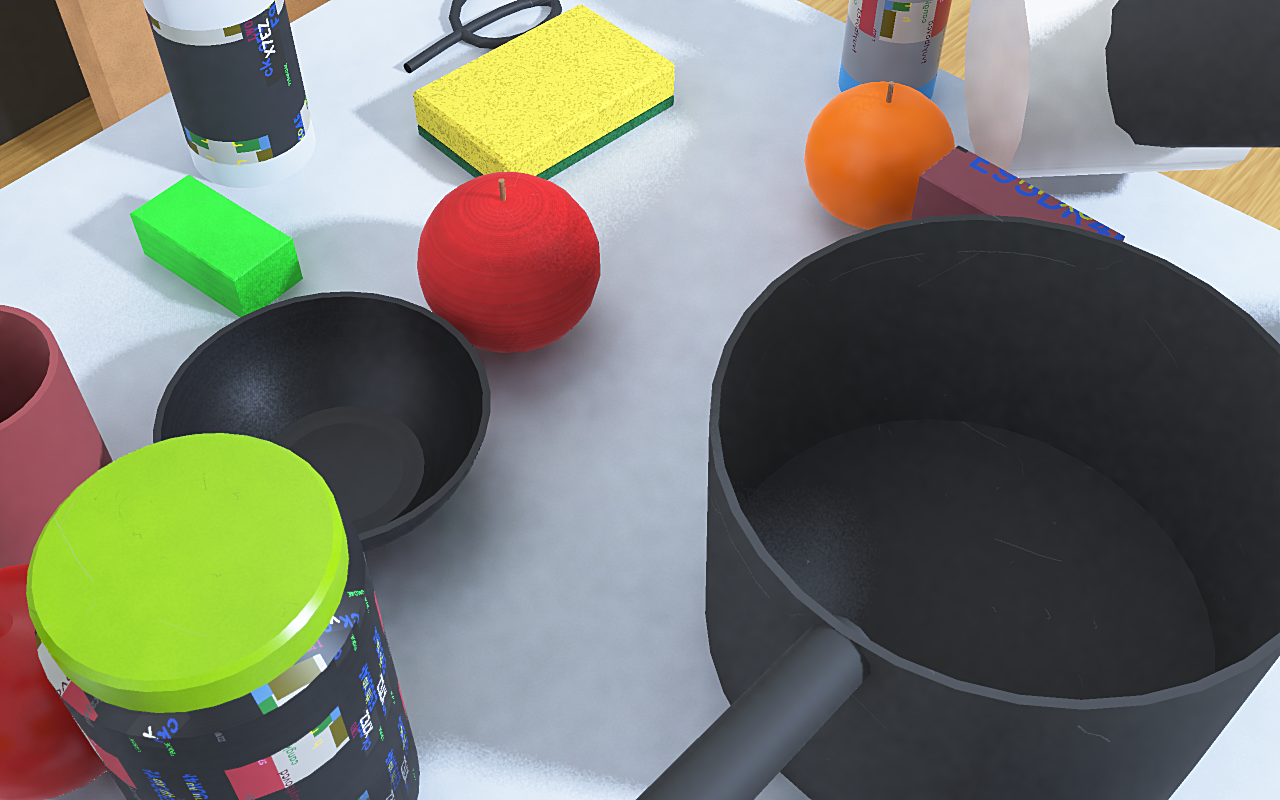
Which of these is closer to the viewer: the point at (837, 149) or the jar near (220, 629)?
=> jar near (220, 629)
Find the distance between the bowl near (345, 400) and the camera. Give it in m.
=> 0.597
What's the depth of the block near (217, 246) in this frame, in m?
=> 0.628
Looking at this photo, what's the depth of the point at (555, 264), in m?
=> 0.576
